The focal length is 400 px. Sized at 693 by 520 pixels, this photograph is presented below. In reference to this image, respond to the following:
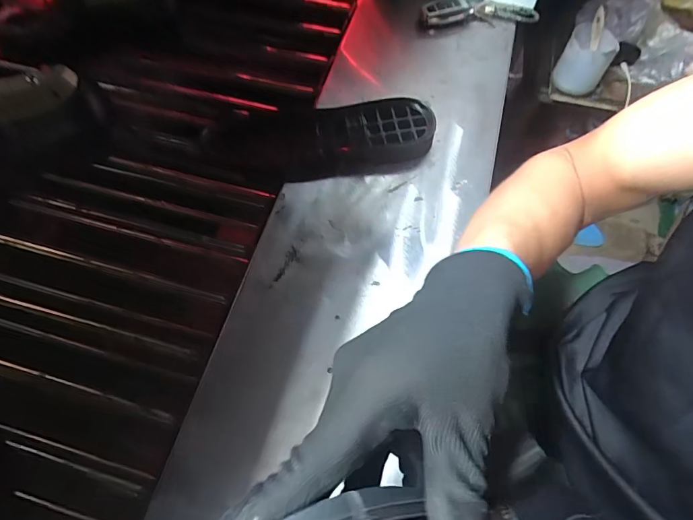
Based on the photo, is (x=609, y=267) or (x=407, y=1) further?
(x=609, y=267)

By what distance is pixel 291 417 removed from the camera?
36.8cm

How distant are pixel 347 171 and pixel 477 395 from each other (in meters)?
0.350

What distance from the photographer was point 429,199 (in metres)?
0.459

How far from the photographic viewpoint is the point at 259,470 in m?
0.350

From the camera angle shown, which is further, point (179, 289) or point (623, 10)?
point (623, 10)

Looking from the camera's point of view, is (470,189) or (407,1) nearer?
(470,189)

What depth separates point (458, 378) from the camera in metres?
0.182

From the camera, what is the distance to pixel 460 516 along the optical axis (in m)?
0.165

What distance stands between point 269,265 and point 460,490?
0.968 feet

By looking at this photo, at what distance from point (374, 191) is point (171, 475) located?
341 millimetres

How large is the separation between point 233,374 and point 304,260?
0.438 feet

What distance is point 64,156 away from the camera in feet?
1.660

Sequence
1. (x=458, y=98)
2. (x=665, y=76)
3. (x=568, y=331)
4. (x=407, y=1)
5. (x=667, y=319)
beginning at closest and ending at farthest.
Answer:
1. (x=667, y=319)
2. (x=568, y=331)
3. (x=458, y=98)
4. (x=407, y=1)
5. (x=665, y=76)

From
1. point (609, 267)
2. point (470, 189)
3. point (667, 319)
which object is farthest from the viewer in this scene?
point (609, 267)

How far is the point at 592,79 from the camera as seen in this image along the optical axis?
0.803m

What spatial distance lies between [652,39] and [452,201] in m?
0.743

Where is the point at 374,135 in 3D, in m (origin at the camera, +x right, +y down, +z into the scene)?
(0.033, -0.147, 0.476)

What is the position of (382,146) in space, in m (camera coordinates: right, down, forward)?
(0.041, -0.132, 0.469)

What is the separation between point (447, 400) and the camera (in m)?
0.177

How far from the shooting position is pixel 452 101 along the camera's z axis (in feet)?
1.713

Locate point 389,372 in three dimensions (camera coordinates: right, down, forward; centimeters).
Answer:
(1.9, 5.0, 17.7)

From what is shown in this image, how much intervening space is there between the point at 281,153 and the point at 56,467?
1.265 feet
